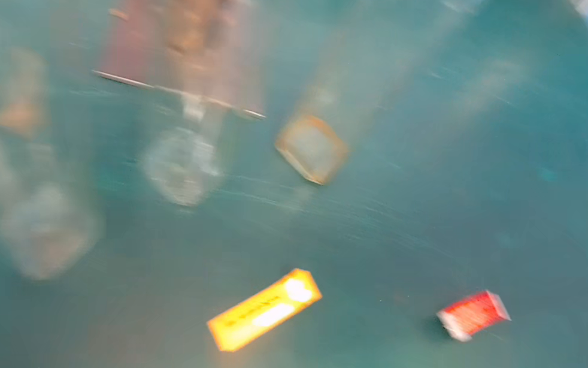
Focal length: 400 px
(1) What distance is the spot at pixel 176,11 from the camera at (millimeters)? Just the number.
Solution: 328
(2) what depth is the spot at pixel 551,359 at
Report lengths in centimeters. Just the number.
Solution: 36.3
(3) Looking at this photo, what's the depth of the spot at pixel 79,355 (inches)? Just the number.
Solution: 9.2
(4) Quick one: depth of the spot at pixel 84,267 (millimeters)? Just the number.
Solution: 254
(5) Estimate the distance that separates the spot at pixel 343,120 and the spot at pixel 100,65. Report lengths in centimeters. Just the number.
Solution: 20.5
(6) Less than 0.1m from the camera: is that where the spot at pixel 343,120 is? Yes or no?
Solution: No
